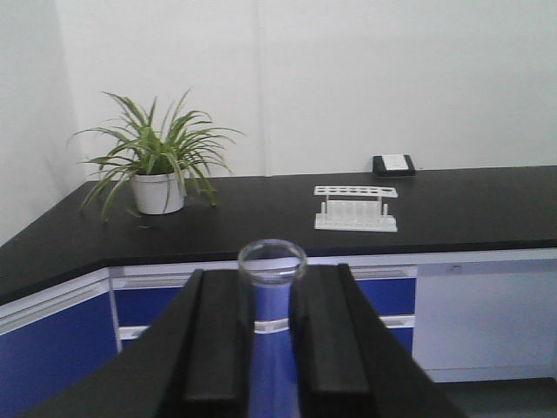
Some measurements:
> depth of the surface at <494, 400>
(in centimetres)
157 centimetres
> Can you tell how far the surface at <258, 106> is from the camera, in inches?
65 inches
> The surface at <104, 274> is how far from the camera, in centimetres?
105 centimetres
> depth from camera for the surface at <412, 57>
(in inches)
65 inches
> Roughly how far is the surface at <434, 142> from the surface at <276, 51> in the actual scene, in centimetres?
73 centimetres
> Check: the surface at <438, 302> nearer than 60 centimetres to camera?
No
